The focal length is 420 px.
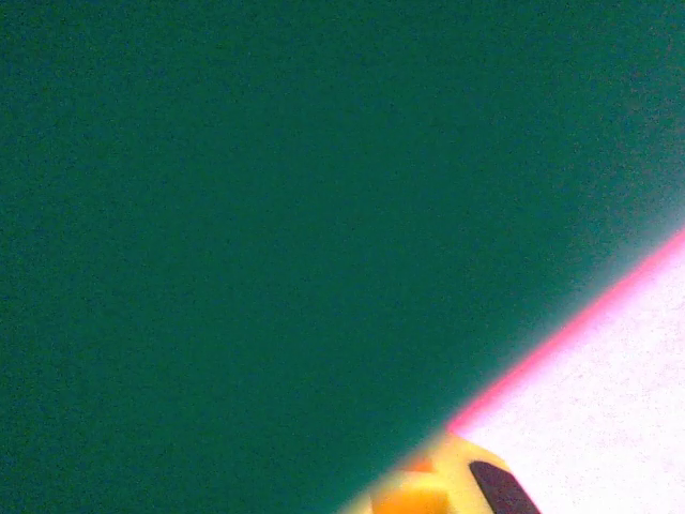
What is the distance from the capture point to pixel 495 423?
0.154 m

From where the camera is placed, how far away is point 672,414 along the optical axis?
0.183 metres

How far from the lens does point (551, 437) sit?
16.5cm

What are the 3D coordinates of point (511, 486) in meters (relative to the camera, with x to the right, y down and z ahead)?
(0.025, 0.032, 0.058)

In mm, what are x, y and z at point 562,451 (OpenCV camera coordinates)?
(92, 77, 169)

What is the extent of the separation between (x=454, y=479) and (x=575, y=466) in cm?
15.1

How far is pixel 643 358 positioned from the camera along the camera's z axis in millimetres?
169

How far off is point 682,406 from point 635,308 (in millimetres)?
63

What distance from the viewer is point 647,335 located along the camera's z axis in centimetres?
16.6

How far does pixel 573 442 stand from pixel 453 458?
13.8 cm

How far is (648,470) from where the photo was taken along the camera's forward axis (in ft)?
0.618

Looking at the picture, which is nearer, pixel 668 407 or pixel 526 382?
pixel 526 382

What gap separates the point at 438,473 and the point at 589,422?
14.4 centimetres

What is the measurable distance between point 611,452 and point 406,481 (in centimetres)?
16.7

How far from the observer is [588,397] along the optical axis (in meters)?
0.166

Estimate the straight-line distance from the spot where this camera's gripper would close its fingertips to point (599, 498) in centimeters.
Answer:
16.2

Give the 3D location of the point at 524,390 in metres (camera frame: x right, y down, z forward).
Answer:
(0.070, 0.048, 0.155)

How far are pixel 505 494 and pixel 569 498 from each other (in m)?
0.160

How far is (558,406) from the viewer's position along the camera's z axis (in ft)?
0.532

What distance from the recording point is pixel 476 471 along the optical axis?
0.061 meters

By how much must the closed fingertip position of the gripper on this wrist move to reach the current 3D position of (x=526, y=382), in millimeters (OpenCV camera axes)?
(69, 11, 60)
